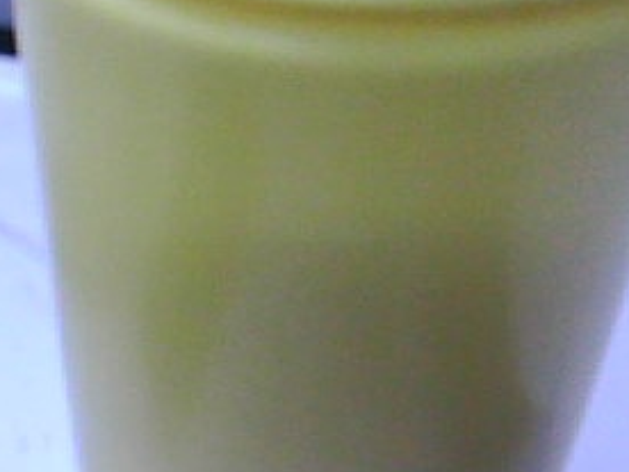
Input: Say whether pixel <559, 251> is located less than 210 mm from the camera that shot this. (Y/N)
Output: Y
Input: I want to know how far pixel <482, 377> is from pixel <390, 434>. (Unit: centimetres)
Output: Just about 1 cm.
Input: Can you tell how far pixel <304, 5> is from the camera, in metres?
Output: Looks like 0.08 m.
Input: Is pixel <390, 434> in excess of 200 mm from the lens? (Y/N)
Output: N
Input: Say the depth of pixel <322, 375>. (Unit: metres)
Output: That's 0.11 m.
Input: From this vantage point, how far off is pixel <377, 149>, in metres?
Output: 0.09 m, roughly.
